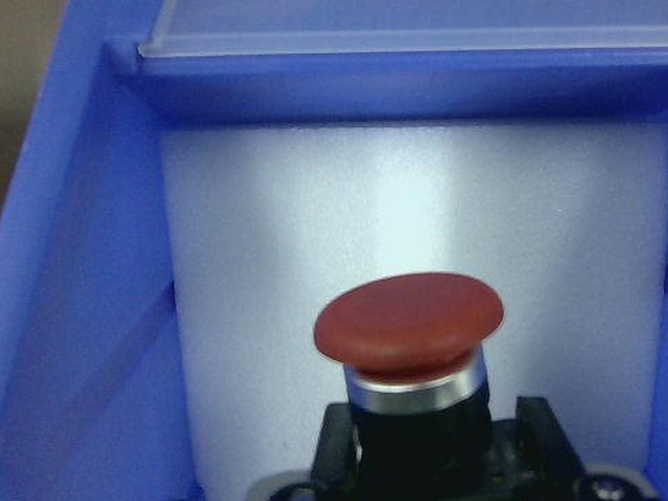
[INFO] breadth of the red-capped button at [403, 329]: 4.1 centimeters.
